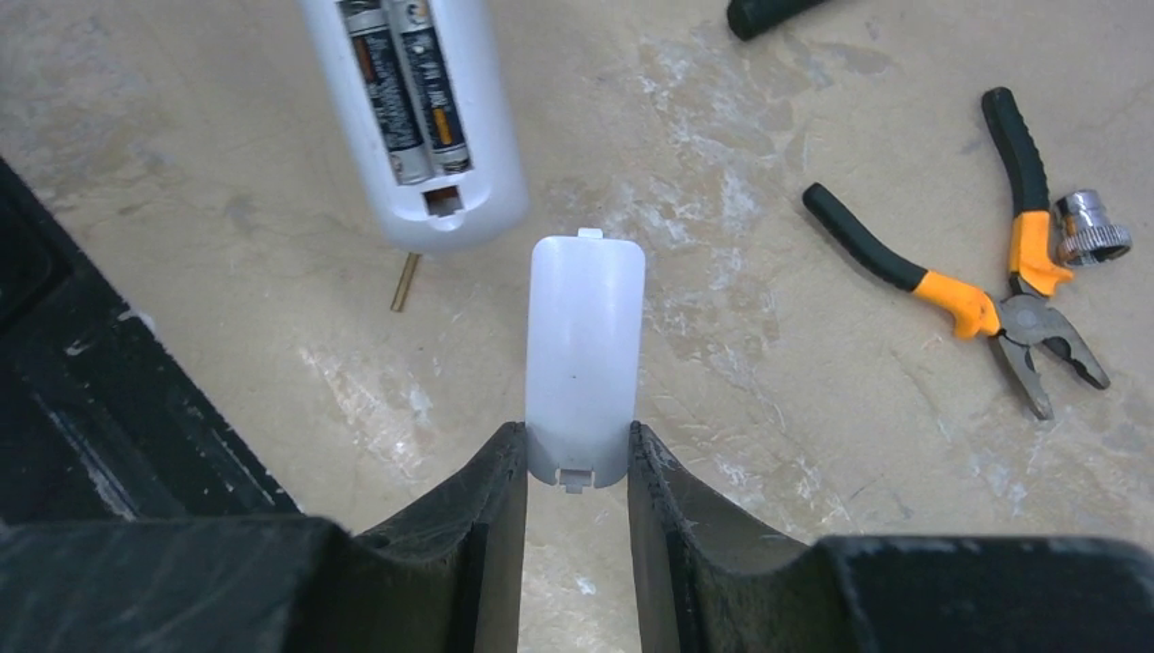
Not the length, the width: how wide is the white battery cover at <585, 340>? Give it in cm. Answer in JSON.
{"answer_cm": 2.7}
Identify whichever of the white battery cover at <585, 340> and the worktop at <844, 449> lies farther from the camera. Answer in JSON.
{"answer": "worktop"}
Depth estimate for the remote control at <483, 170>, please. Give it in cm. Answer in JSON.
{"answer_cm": 16.2}
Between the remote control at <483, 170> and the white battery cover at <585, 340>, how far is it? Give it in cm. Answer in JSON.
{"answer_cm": 5.8}
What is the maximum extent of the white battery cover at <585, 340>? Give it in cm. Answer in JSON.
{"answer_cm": 6.4}
